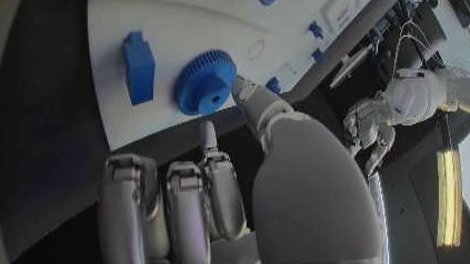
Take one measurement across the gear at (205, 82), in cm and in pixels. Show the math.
Physical size: about 5.6 cm
Edge pixels: (182, 112), (228, 55)
Apparent size = sqrt((228 - 182)^2 + (112 - 55)^2) = 73 px
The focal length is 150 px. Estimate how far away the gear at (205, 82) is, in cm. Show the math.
Distance from the camera = focal length * physical size / apparent size = 150 * 5.6 / 73 = 11.5 cm
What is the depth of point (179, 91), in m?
0.108
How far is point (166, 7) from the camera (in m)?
0.056
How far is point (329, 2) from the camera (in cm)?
14.2
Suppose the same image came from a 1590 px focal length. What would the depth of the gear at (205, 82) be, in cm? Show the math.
Distance from the camera = focal length * physical size / apparent size = 1590 * 5.6 / 73 = 122.0 cm
